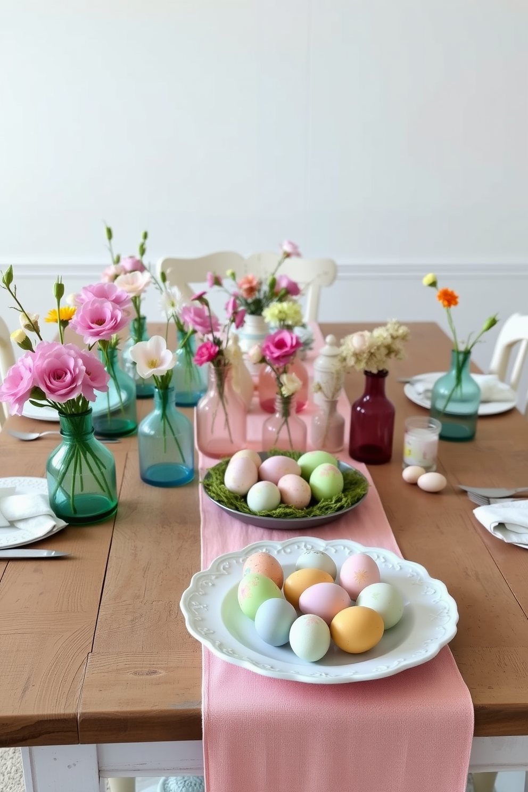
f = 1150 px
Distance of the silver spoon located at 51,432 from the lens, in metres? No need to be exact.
Estimated at 1.79 m.

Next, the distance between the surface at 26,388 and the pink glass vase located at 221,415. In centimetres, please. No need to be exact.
Looks like 39 cm.

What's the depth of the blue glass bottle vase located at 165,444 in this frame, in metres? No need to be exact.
Approximately 1.60 m.

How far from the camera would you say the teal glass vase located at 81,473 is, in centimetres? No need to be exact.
149 cm or so.

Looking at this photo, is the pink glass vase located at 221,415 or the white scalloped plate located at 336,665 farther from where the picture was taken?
The pink glass vase.

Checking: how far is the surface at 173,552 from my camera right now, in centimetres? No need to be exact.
Close to 144 cm.

